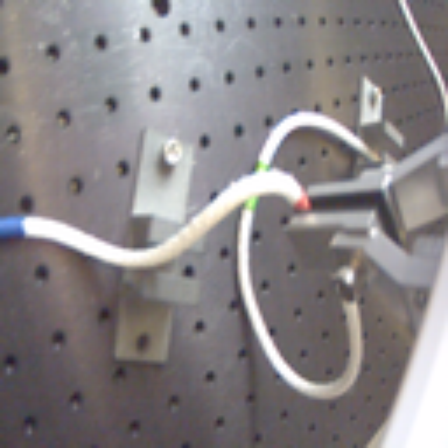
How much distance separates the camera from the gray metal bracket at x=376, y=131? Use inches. 10.6 inches
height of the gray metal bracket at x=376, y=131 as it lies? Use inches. 1.1 inches
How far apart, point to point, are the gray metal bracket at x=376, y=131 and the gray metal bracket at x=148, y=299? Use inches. 8.1 inches
